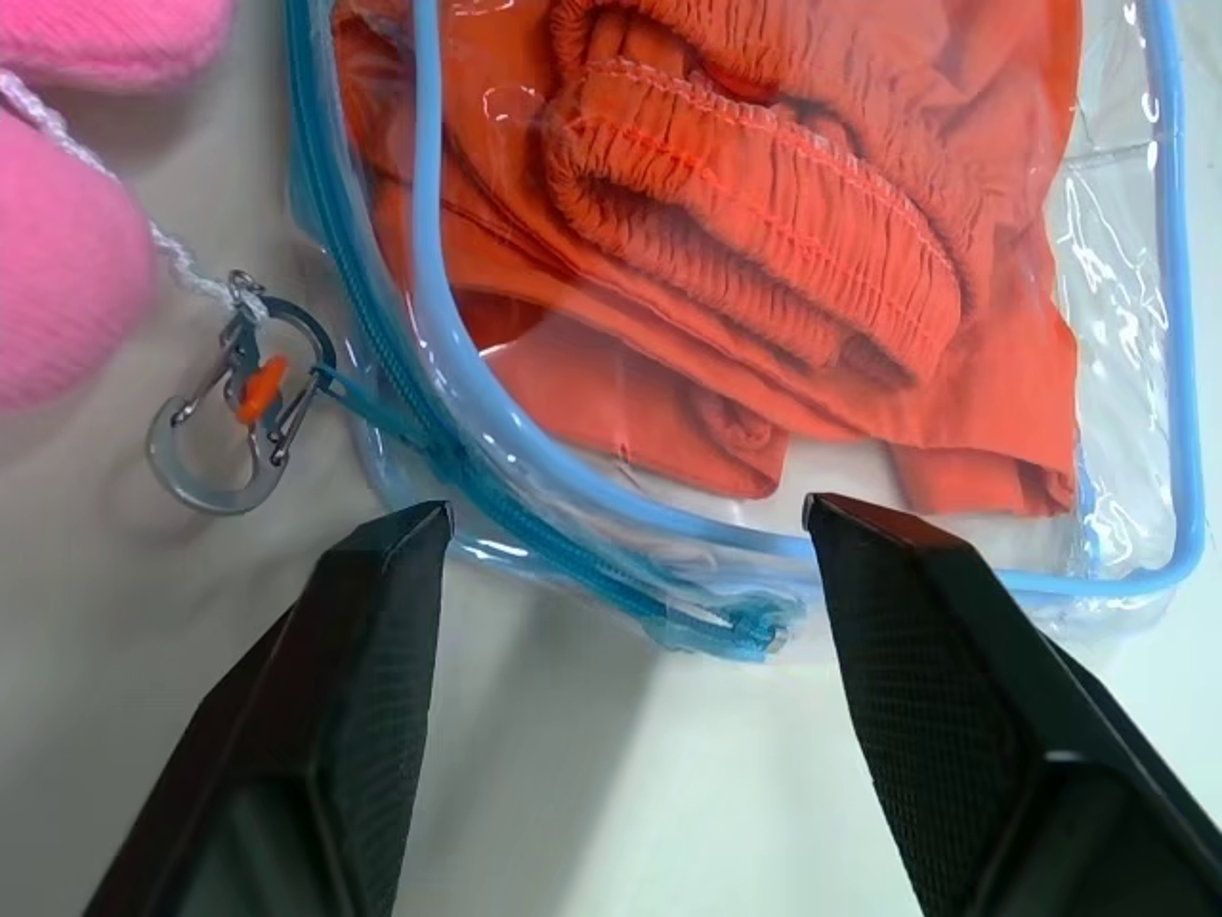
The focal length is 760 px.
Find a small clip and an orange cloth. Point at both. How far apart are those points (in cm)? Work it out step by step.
Small clip: pixel (252, 381), depth ≈ 9.9 cm
Orange cloth: pixel (760, 209), depth ≈ 10.9 cm
Difference across the image ≈ 7.3 cm
Depth difference = 10.9 − 9.9 = 1.0 cm
Distance = √(difference across the image² + depth difference²) = √(7.3² + 1.0²) = 7.4 cm
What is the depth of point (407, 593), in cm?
8.6
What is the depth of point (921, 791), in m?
0.072
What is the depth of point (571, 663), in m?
0.113
